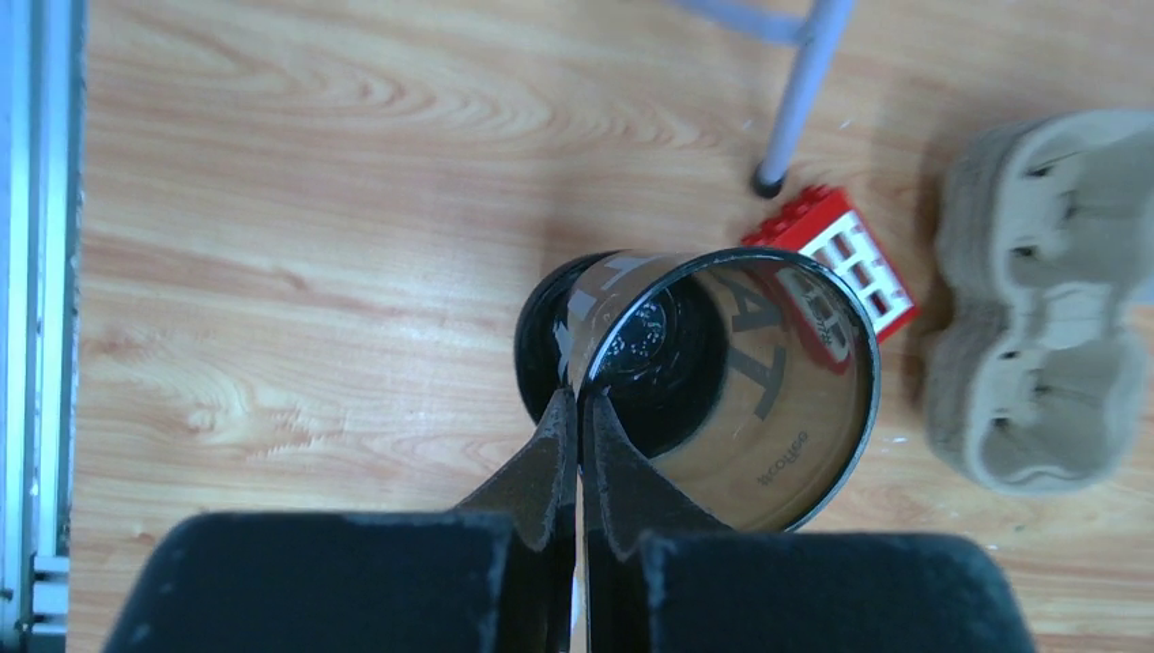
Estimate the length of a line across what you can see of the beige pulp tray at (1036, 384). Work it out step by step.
Actual size ≈ 20.8 cm
Edges: (1026, 495), (1054, 117)
Size in pixels = √((1054 - 1026)² + (495 - 117)²) = 379 px
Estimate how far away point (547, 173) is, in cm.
34.5
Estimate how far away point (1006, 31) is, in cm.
36.7
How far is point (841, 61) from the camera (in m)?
0.357
